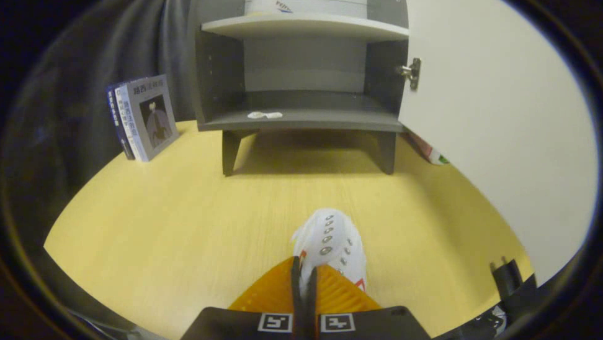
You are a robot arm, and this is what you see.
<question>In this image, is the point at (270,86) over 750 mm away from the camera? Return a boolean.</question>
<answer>False</answer>
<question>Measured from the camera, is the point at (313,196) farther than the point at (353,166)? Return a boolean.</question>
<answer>False</answer>
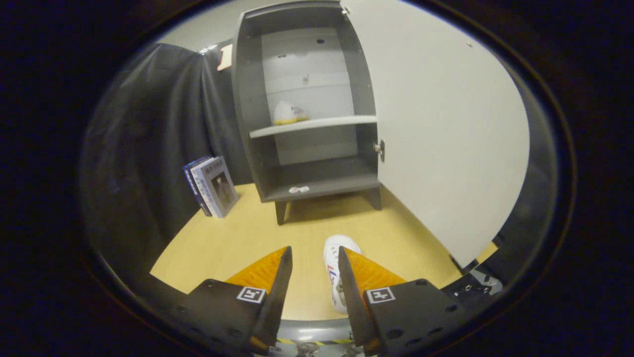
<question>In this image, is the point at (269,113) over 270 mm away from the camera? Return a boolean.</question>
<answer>True</answer>
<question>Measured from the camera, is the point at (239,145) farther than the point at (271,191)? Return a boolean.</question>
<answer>True</answer>
